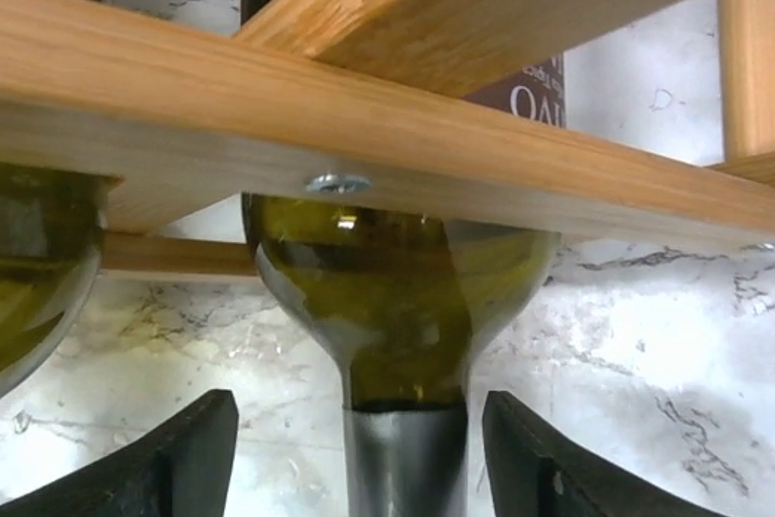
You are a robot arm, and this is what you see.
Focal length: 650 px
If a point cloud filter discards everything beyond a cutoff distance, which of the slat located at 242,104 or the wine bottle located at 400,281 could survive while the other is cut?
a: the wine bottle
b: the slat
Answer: b
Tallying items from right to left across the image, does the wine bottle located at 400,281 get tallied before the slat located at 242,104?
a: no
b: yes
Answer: b
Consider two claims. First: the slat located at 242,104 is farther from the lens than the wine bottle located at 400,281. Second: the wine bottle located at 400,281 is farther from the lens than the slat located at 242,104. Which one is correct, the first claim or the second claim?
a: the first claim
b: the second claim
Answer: b
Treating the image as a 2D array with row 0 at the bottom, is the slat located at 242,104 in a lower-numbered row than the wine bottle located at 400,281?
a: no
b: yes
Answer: a
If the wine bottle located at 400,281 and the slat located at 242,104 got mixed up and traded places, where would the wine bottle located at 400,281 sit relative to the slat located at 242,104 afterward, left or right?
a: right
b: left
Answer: b
